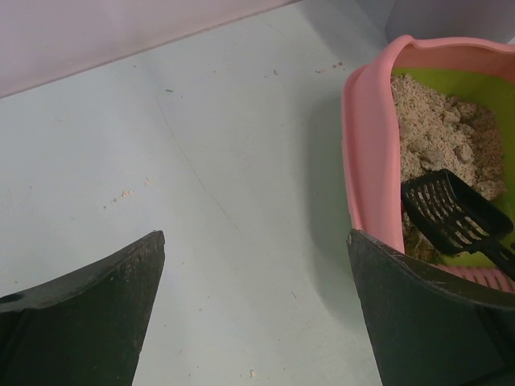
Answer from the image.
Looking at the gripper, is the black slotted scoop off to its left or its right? right
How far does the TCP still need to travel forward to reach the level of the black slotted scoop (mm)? 140
